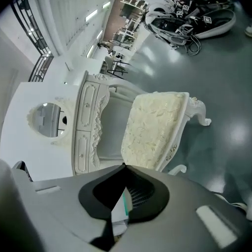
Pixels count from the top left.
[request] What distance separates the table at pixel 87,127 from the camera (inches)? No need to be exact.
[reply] 22 in.
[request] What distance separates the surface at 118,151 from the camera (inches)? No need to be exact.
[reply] 42 in.
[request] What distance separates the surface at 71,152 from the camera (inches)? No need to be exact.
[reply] 19 in.
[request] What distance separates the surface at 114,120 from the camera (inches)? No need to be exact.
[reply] 40 in.
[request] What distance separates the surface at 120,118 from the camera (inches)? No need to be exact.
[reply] 41 in.
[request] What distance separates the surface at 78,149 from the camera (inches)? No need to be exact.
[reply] 21 in.
